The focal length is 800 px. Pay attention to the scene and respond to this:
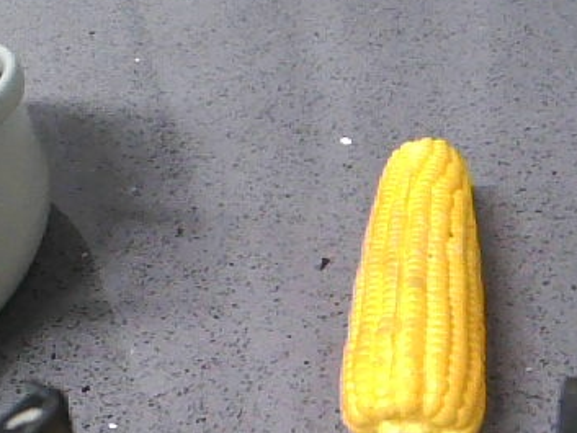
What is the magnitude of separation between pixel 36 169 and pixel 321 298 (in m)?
0.147

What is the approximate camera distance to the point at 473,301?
11.80 inches

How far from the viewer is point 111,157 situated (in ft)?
1.542

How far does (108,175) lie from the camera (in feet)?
1.497

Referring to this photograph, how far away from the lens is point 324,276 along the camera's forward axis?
37.2 centimetres

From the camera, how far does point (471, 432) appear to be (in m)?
0.270

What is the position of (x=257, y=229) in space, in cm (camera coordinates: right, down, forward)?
(-1.6, 0.7, 40.4)

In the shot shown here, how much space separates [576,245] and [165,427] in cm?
19.9

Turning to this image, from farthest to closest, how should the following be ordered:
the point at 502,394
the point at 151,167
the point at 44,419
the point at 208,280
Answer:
the point at 151,167 → the point at 208,280 → the point at 502,394 → the point at 44,419

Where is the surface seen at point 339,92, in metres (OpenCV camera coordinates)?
(0.031, -0.076, 0.488)

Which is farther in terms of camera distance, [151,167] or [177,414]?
[151,167]

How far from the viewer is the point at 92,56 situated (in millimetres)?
565

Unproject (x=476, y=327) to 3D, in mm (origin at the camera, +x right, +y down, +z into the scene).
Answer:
(69, 41, 292)

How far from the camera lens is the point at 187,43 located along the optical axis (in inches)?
22.09

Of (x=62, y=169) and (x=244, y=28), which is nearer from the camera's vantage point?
(x=62, y=169)

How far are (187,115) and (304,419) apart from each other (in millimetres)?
237

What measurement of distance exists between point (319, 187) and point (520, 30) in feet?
0.624

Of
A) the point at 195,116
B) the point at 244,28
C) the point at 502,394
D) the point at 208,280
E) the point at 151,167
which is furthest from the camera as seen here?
the point at 244,28

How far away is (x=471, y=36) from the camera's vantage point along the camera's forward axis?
0.514 metres

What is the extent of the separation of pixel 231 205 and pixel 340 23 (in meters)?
0.193

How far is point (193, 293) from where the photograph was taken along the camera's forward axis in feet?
1.234

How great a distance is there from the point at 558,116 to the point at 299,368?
21.3 centimetres

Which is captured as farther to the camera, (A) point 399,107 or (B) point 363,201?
(A) point 399,107
